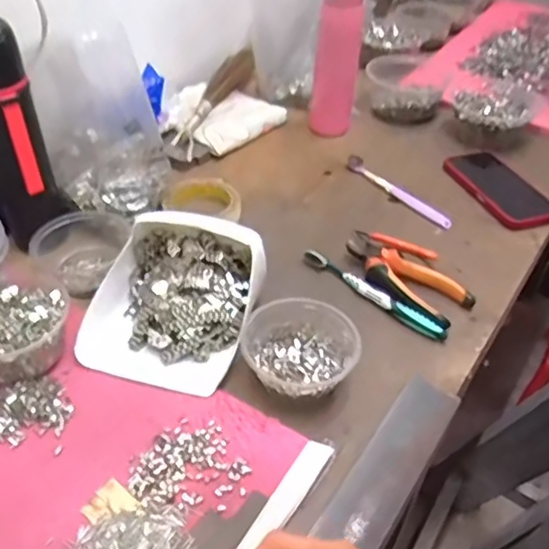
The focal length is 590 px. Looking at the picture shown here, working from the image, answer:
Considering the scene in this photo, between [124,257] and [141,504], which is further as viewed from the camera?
[124,257]

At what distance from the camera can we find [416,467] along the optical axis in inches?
19.66

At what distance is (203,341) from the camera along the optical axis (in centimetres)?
56.2

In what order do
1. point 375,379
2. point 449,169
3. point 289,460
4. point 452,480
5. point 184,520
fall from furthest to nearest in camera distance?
point 452,480, point 449,169, point 375,379, point 289,460, point 184,520

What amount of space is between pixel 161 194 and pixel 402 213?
0.312 metres

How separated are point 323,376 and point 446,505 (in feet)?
2.126

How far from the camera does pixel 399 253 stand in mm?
669

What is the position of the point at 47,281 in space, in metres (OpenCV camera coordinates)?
(-0.222, 0.007, 0.567)

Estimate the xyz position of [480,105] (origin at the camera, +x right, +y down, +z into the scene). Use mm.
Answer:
(297, -243, 880)

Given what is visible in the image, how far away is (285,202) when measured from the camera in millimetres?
789

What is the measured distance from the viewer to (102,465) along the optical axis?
473mm

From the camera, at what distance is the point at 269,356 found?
558mm

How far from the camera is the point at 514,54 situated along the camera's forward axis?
1.145 meters

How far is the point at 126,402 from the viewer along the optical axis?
1.705ft

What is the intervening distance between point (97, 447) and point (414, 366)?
0.304 m

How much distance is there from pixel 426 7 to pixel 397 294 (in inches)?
34.51

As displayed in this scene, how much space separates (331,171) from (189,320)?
376 millimetres

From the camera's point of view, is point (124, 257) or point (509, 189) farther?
point (509, 189)

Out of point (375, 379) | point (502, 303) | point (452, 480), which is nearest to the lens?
point (375, 379)

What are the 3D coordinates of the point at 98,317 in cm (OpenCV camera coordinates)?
(-17.7, 4.4, 58.2)

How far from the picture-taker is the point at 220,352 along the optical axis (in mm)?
562

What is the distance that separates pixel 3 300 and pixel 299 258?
323 millimetres

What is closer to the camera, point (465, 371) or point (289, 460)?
point (289, 460)
